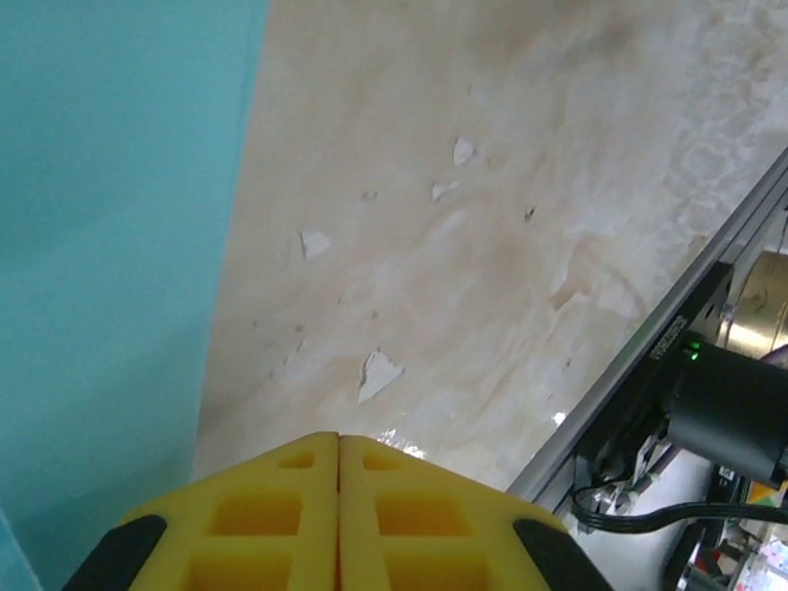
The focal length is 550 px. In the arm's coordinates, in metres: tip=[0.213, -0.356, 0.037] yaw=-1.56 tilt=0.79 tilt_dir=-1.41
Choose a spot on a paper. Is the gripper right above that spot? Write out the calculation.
Paper: at (67, 204)
Where the gripper would land: (261, 408)
Gap right in the image ≈ -0.031 m
Gap up in the image ≈ 0.046 m
Image right, in the arm's axes = (cos(yaw), sin(yaw)) = (cos(-1.56), sin(-1.56)) = (0.011, -1.000)
Image up, in the arm's axes = (-sin(yaw), cos(yaw)) = (1.000, 0.011)
Move = gap right × image right + gap up × image up = -0.031 × (0.011, -1.000) + 0.046 × (1.000, 0.011) = (0.046, 0.032) m
New position = tip + move = (0.213, -0.356) + (0.046, 0.032) = (0.259, -0.324) m
Distance to move = √(0.046² + 0.032²) = 0.056 m
Lined up (within 0.02 m)? 0.056 ≥ 0.02, so no
